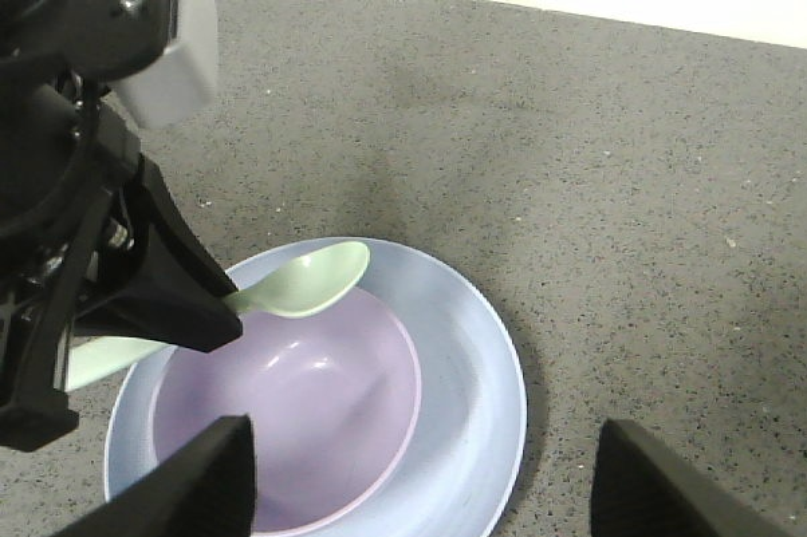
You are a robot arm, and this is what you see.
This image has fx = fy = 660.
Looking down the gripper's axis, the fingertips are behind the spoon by 0.166 m.
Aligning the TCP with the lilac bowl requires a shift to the left.
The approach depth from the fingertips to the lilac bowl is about 0.233 m.
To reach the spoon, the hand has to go left.
